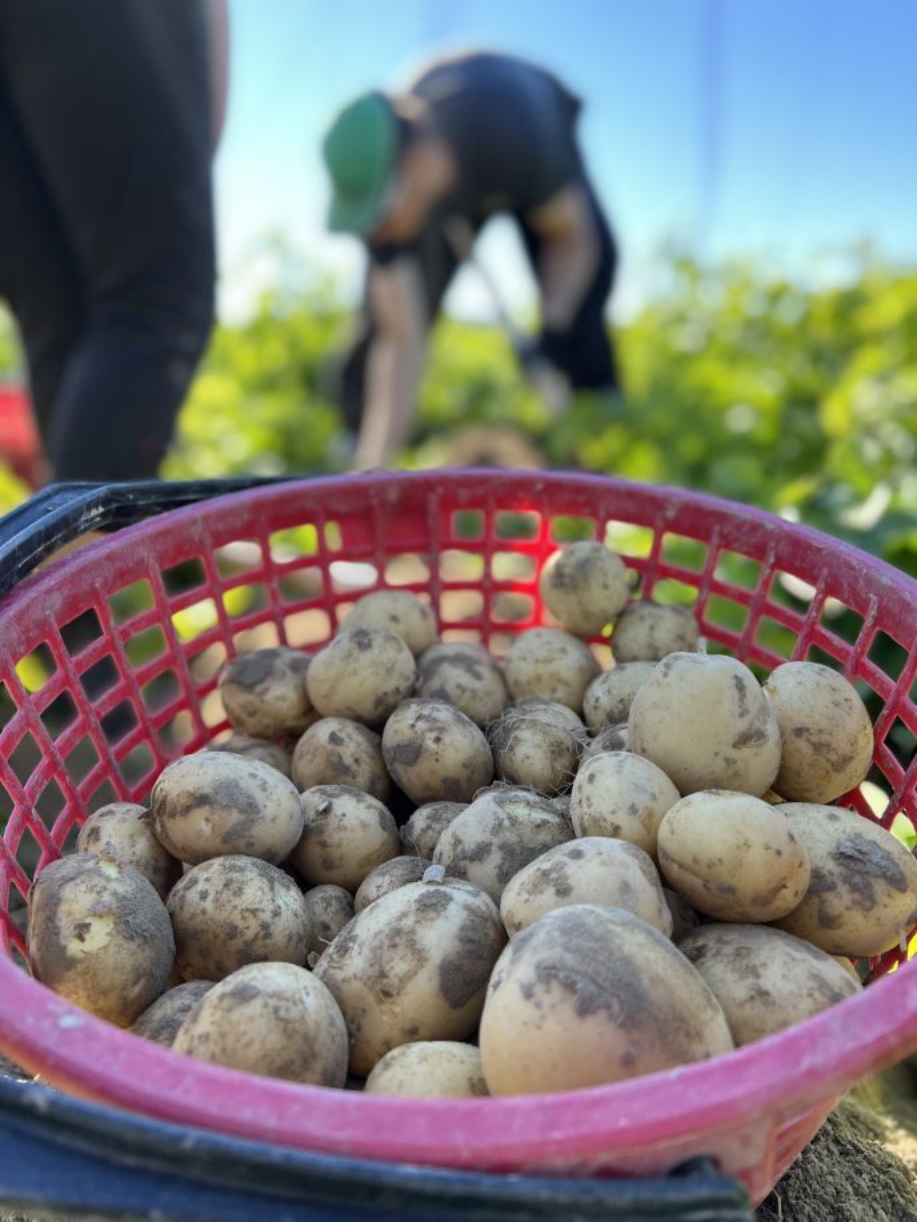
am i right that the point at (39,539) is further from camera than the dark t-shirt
no
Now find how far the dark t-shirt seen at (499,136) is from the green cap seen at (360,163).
0.30 m
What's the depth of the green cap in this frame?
2.93 m
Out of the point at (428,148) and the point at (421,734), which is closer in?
the point at (421,734)
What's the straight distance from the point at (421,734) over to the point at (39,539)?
0.46 m
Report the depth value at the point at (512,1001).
1.55 m
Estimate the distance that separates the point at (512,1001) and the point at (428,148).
1.89 m
